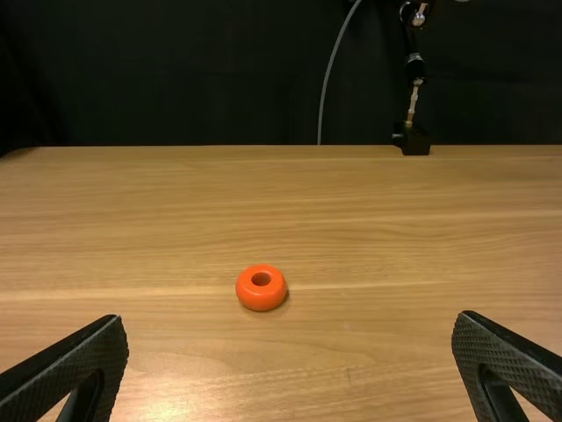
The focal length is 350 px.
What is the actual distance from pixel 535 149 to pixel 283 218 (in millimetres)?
533

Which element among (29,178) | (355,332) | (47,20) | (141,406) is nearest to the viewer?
(141,406)

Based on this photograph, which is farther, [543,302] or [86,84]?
[86,84]

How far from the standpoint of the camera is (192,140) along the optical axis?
27.29 inches

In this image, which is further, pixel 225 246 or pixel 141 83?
pixel 141 83

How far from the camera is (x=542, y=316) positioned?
28.9cm

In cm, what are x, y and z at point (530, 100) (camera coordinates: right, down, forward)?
(51.3, -22.6, 70.7)

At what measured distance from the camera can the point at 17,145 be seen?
0.59 m

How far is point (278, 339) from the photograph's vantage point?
26.5 cm

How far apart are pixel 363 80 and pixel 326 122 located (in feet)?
0.35

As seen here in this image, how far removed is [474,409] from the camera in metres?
0.07

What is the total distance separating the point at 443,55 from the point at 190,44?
479mm

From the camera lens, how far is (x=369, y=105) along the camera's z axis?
0.68 meters

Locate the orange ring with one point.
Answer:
[262, 288]

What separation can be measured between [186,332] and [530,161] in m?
0.62

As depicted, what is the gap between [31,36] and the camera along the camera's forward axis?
1.931 feet

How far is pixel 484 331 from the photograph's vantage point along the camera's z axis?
7.1cm

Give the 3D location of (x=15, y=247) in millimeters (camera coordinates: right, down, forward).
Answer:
(-279, 40, 353)
